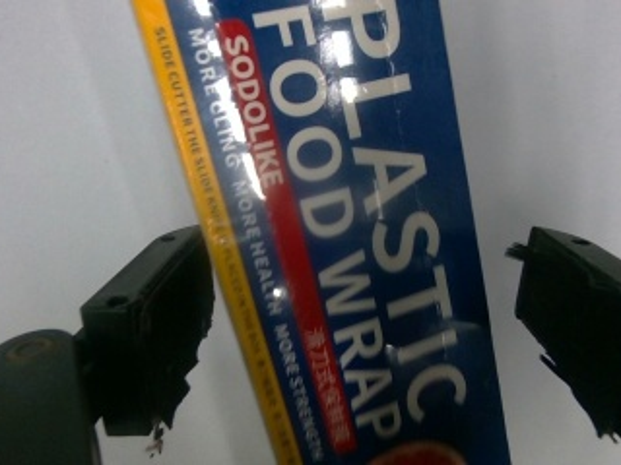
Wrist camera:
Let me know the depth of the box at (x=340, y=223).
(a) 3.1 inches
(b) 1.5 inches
(a) 3.1 inches
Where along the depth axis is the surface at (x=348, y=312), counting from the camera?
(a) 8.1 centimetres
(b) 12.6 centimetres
(a) 8.1 centimetres
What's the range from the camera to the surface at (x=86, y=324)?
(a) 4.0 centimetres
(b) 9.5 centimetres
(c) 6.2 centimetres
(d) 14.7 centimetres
(c) 6.2 centimetres
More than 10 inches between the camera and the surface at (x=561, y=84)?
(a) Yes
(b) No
(b) No
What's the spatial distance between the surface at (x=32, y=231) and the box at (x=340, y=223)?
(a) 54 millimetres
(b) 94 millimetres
(b) 94 millimetres
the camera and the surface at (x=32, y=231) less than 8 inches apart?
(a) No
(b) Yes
(b) Yes
